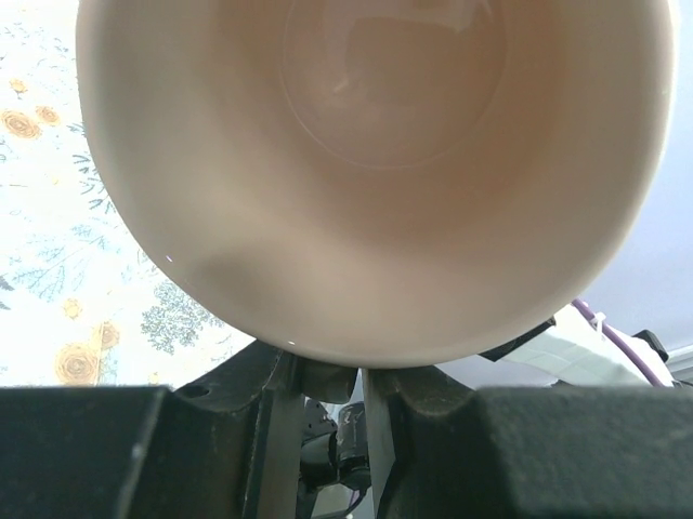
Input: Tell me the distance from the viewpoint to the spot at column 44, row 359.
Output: Roughly 360 millimeters.
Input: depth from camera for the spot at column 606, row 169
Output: Around 83 millimeters.
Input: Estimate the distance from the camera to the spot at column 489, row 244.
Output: The spot at column 489, row 244 sits about 100 millimeters away.
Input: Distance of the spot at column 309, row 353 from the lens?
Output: 93 millimeters, roughly.
